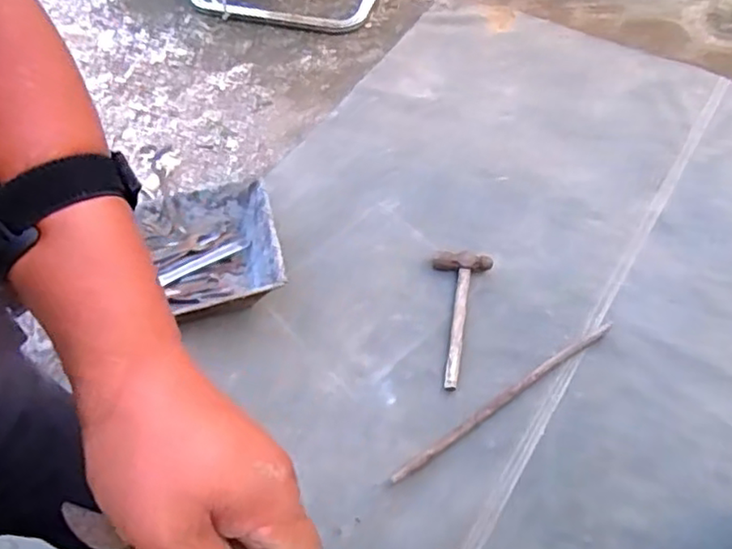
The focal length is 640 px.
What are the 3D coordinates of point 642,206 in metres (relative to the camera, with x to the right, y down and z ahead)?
(0.620, -0.153, 1.420)

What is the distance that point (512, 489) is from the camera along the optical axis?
1.115 m

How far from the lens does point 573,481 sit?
1.119m

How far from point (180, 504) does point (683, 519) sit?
1.072 m

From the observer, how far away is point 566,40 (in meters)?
1.723

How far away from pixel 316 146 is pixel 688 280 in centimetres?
89.7

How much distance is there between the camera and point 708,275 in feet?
4.317

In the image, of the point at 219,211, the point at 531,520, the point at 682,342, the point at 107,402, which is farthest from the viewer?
the point at 219,211

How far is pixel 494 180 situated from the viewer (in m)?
1.492

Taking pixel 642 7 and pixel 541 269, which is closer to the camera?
pixel 541 269

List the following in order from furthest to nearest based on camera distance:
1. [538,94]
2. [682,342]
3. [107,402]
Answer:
[538,94]
[682,342]
[107,402]

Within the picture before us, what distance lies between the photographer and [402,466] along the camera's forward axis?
3.712 ft

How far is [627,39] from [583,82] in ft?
0.721

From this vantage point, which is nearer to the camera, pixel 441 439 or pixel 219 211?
pixel 441 439

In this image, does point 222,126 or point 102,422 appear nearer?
point 102,422

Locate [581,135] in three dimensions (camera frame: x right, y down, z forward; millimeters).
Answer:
(529, -340, 1558)

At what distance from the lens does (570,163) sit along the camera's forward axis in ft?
4.936

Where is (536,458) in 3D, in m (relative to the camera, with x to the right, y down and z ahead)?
(0.306, 0.330, 1.141)

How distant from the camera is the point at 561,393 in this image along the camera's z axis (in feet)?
3.935

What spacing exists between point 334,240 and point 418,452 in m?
0.523

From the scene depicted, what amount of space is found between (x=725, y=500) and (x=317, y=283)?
86.4cm

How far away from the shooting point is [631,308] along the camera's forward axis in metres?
1.286

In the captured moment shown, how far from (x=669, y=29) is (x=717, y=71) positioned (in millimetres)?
197
